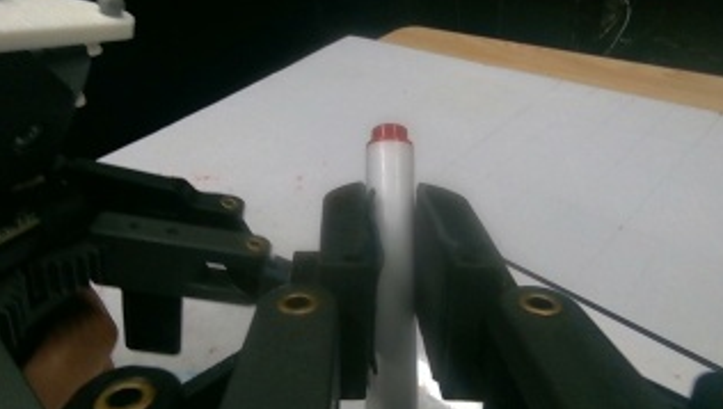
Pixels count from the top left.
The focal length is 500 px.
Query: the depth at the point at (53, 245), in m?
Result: ~0.128 m
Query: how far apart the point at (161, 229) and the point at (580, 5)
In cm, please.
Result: ~167.3 cm
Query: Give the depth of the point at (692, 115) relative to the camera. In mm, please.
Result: ~362 mm
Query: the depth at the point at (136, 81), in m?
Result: ~0.894 m
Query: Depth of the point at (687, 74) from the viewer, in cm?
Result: ~44.7 cm
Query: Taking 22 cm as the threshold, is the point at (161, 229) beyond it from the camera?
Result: no
